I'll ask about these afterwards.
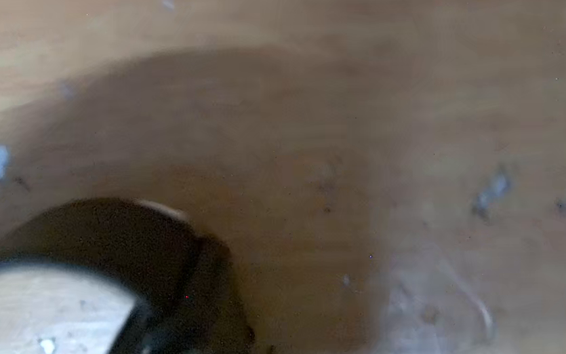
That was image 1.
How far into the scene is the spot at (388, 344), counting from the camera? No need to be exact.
The spot at (388, 344) sits about 4 in away.
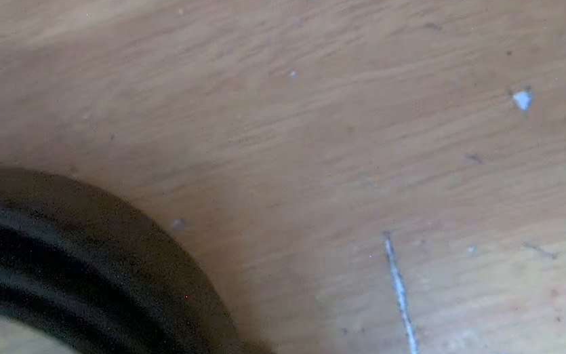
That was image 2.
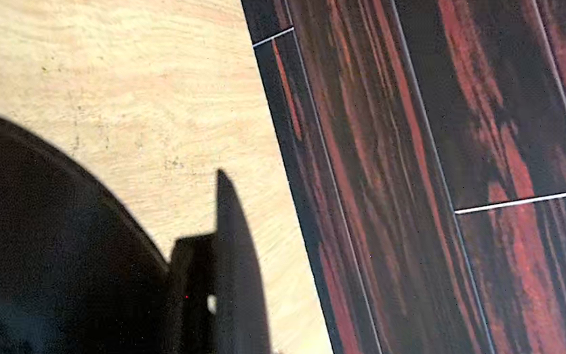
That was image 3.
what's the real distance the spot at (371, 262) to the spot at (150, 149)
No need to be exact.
That's roughly 12 in.
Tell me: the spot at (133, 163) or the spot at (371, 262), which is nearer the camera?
The spot at (133, 163), it seems.
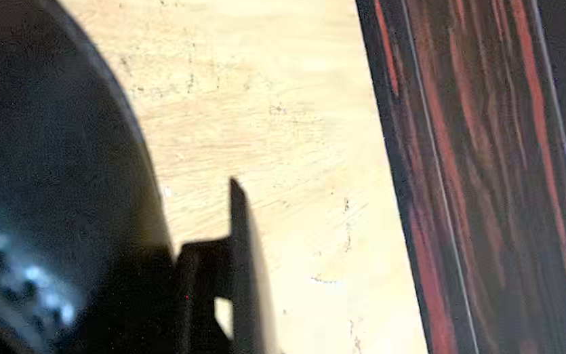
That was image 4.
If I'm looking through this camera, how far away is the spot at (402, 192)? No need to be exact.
Roughly 21 in.
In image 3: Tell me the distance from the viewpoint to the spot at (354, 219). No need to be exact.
21 in or so.
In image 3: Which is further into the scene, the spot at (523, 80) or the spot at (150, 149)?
The spot at (523, 80) is deeper.
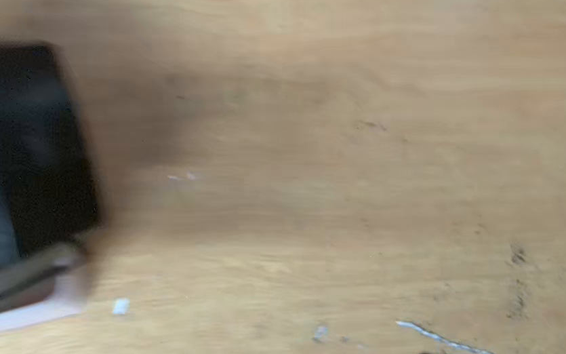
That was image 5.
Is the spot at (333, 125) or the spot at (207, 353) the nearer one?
Pretty sure it's the spot at (207, 353).
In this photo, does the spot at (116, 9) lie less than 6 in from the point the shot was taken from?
No.
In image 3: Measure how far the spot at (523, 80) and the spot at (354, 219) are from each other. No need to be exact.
About 8 in, straight-line.
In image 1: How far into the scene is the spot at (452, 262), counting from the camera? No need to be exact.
About 4 in.
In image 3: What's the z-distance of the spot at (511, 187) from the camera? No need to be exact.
It's about 19 in away.
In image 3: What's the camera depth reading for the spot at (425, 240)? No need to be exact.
Somewhere near 20 in.
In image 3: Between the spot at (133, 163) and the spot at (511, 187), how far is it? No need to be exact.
Roughly 14 in in a straight line.
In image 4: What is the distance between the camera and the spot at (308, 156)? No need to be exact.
About 15 in.
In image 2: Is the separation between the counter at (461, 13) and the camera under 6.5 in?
Yes.
